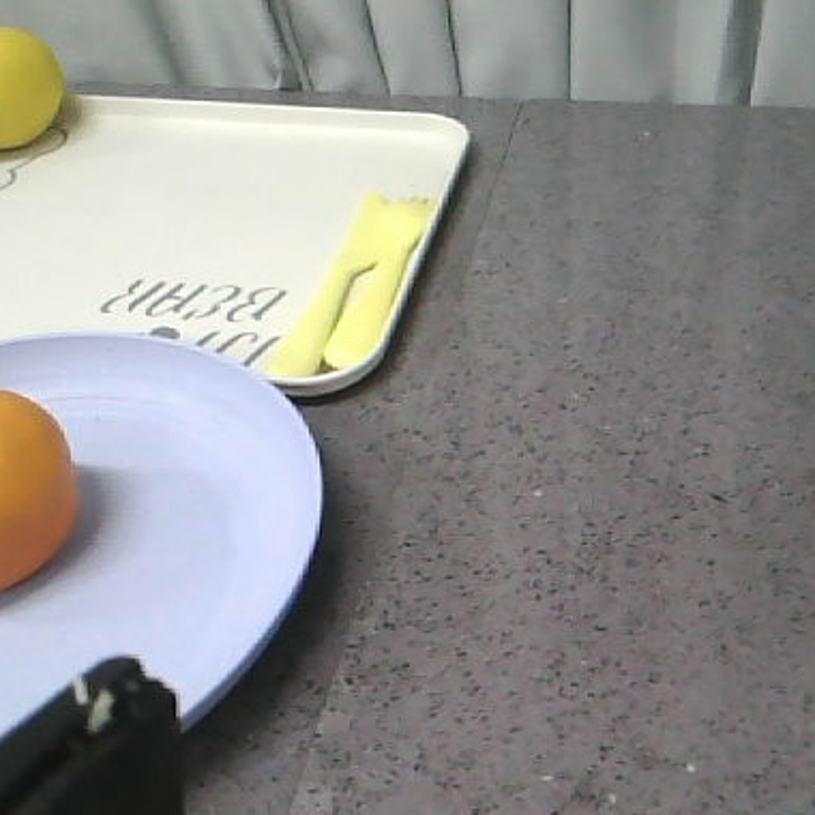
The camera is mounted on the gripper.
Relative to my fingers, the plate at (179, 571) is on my left.
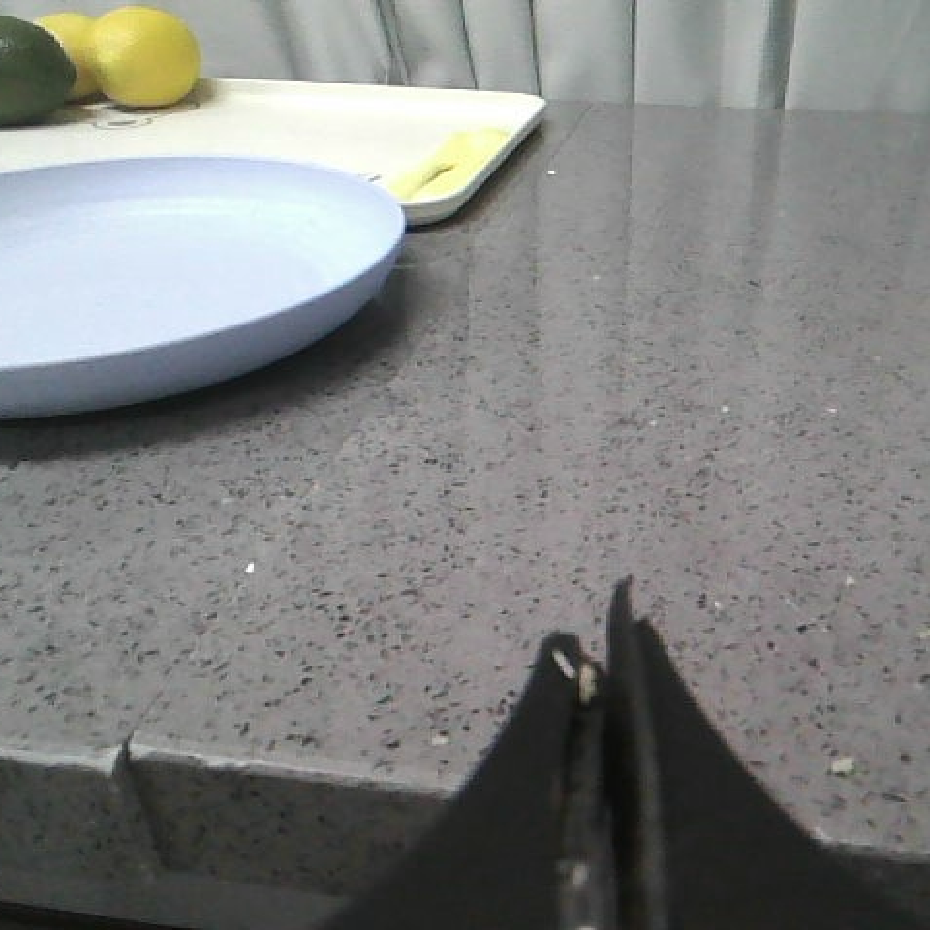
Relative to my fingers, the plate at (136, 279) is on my left.
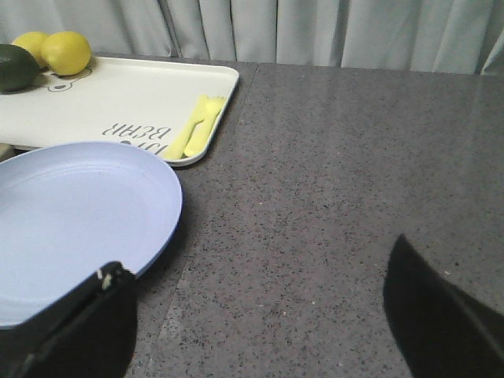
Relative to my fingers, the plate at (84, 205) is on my left.
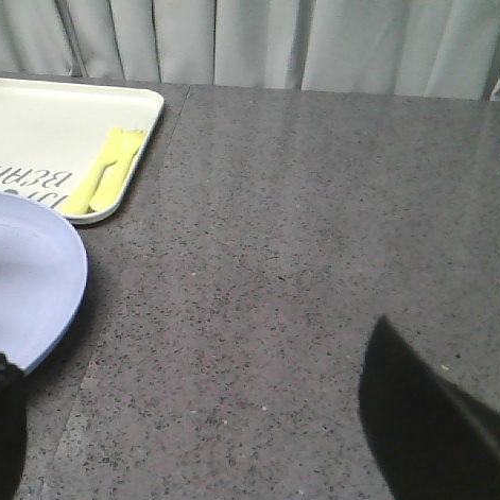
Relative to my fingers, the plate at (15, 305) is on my left.
